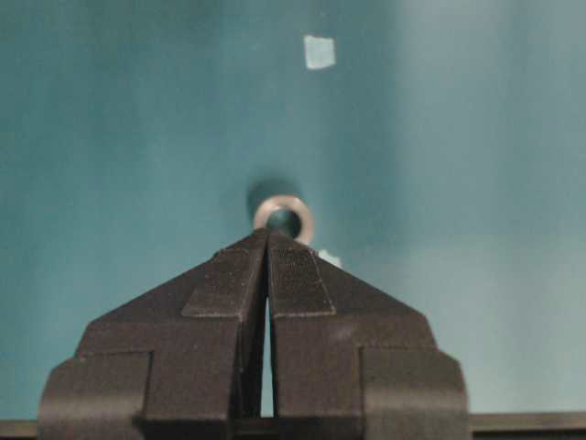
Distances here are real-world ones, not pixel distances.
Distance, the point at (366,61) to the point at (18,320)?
18.8 centimeters
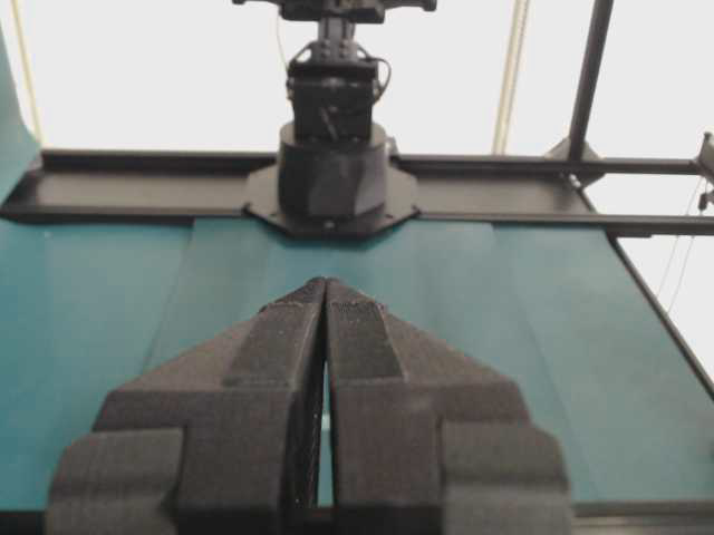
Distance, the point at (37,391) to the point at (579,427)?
40.8 centimeters
